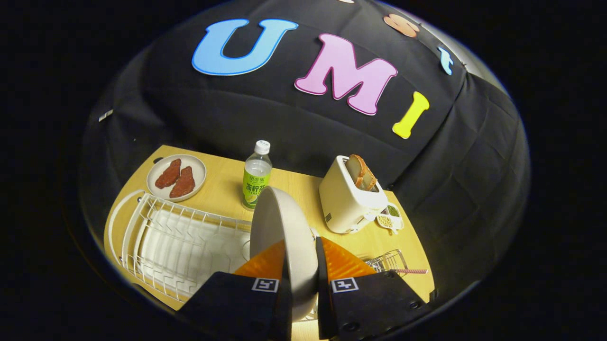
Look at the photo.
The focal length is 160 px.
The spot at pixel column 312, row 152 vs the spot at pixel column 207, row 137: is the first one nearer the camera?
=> no
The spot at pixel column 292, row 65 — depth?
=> 35.6 cm
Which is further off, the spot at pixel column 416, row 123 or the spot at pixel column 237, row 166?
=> the spot at pixel column 416, row 123
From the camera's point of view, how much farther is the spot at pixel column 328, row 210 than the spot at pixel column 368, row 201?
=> 8.4 cm
